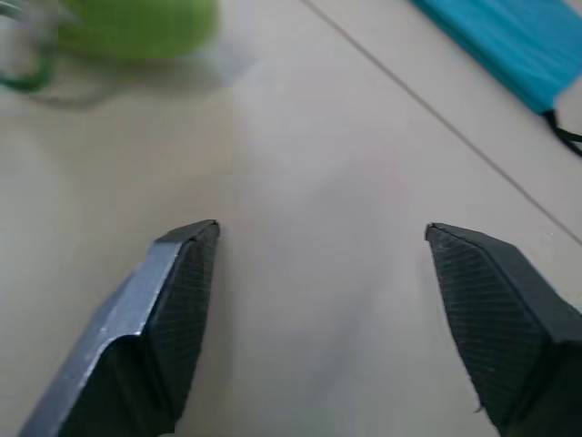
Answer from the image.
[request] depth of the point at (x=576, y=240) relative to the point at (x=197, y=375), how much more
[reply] Roughly 10.3 centimeters
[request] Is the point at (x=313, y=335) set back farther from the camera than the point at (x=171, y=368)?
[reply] Yes
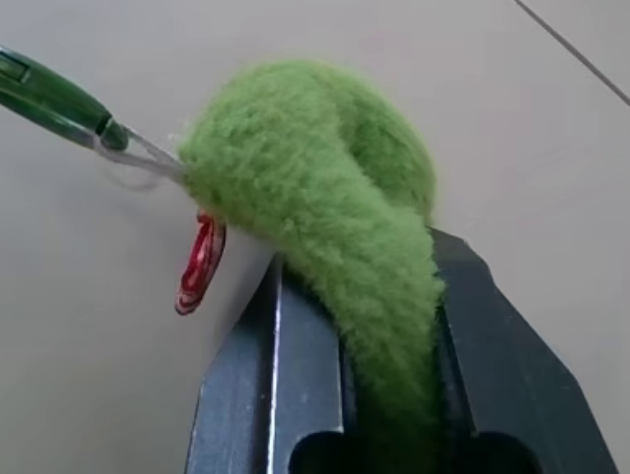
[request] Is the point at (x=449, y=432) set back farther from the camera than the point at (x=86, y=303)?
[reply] No
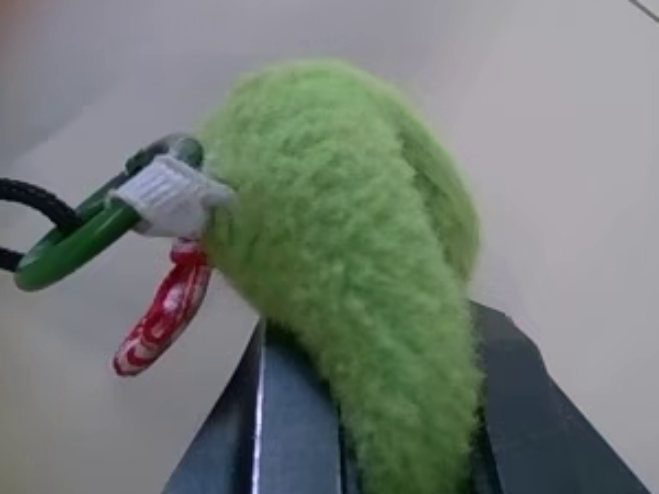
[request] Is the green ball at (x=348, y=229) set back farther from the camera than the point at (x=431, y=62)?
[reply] No
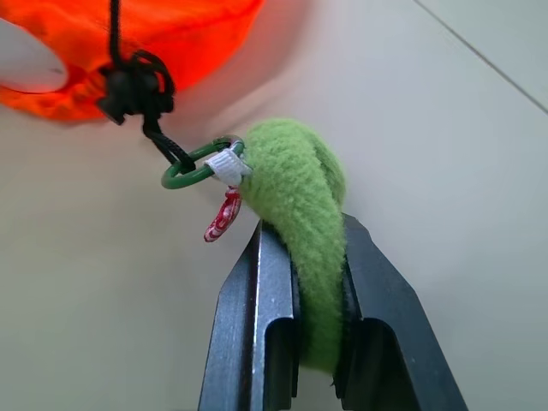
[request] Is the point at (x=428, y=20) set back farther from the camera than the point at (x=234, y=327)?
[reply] Yes
